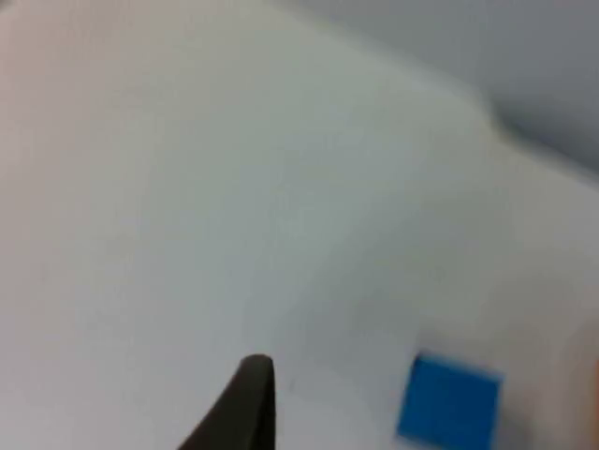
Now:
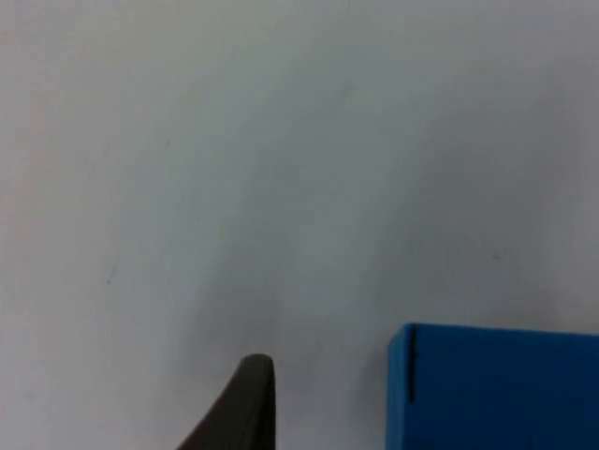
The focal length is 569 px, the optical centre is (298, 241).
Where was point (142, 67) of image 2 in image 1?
[342, 185]
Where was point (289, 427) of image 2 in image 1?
[380, 359]
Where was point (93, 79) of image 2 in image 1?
[318, 186]
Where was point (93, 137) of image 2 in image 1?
[314, 213]
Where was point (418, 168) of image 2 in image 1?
[460, 263]
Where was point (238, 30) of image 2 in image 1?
[390, 178]
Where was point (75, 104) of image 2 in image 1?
[308, 196]
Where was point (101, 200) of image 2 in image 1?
[314, 243]
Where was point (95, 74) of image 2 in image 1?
[320, 184]
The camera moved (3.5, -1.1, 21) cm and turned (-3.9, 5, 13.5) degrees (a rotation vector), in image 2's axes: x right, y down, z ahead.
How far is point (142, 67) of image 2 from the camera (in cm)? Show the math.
Same point in image 1: (342, 185)
Lens distortion: small
Without the rotation = (342, 185) rotated by (3.9, -5, -13.5) degrees = (274, 143)
Parallax in x = 274 − 142 = 132 px
Pixels from centre = 274 − 298 = -24 px
Depth = (focal length × move right − pixels from centre × move ahead) ÷ parallax = (569 × 3.5 − (-24) × 21) ÷ 132 = (1991.5 − (-504)) ÷ 132 = 2495.5 ÷ 132 = 18.9 cm
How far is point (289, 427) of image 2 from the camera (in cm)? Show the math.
Same point in image 1: (380, 359)
Lens distortion: small
Without the rotation = (380, 359) rotated by (3.9, -5, -13.5) degrees = (350, 302)
Parallax in y = 302 − 427 = -125 px
Pixels from centre = 302 − 241 = 61 px
Depth = (focal length × move down − pixels from centre × move ahead) ÷ parallax = (569 × (-1.1) − 61 × 21) ÷ (-125) = (-625.9 − 1281) ÷ (-125) = -1906.9 ÷ (-125) = 15.3 cm
